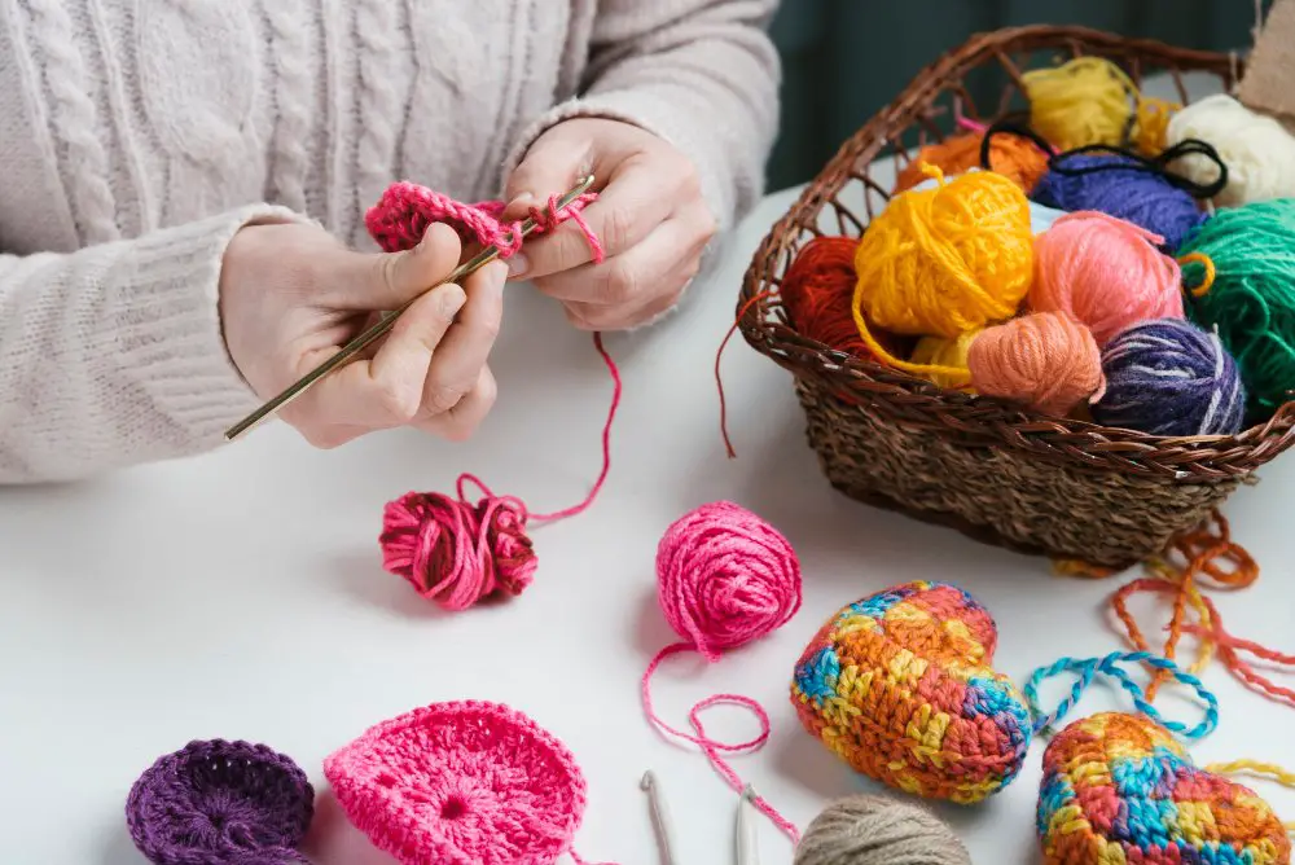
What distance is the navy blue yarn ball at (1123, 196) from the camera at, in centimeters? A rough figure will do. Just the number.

85

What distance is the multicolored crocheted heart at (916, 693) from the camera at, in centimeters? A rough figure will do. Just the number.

66

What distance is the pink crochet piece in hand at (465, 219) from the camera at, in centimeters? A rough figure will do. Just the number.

71

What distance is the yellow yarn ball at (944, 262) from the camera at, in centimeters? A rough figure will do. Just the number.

77

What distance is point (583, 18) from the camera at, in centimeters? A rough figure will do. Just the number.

89

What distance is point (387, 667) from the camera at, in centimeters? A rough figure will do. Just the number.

72

